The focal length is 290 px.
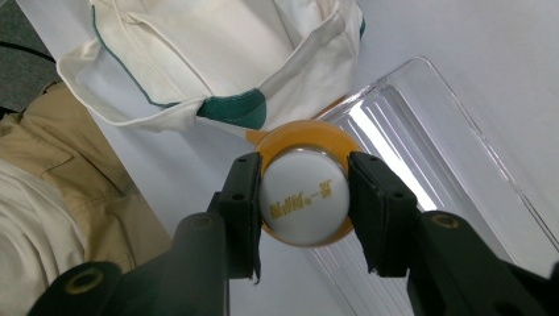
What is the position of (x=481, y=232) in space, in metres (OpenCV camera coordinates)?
(0.206, 0.076, 0.288)

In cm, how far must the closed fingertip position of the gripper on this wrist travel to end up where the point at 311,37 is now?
11.9

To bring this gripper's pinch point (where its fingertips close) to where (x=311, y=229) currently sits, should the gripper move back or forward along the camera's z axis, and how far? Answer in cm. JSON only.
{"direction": "back", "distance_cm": 1.9}

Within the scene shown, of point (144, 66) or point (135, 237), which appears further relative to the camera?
point (135, 237)

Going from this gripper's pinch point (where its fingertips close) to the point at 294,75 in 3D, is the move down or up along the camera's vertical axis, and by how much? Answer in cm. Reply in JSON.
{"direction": "up", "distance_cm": 6.6}

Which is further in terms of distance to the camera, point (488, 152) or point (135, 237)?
point (135, 237)

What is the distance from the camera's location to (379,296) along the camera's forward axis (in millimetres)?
301

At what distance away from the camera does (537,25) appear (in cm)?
28.1

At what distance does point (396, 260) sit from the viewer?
0.079m

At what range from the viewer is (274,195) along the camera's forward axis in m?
0.093

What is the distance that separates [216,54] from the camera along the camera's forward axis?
0.312 metres

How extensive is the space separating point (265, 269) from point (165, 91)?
0.689ft

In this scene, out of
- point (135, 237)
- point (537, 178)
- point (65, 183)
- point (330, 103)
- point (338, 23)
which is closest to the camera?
point (338, 23)

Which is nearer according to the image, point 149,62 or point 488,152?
point 149,62

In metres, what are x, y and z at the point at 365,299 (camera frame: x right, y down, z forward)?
(0.092, 0.151, 0.303)

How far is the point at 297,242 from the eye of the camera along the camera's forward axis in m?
0.095

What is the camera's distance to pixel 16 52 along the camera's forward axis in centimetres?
109.7

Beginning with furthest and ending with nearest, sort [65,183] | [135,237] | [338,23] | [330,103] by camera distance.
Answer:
[135,237]
[65,183]
[330,103]
[338,23]

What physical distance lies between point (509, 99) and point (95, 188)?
1.705 ft

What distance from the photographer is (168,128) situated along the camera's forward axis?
21.8 cm

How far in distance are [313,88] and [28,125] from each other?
43.6 centimetres

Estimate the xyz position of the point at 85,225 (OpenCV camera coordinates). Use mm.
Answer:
(-257, 91, 376)

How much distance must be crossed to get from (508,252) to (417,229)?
0.299 metres

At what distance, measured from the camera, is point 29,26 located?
3.566 ft

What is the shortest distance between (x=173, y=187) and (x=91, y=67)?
0.562 ft

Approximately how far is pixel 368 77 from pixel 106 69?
29.7 cm

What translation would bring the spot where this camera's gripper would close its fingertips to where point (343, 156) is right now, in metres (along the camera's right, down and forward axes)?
(0.017, -0.007, 0.001)
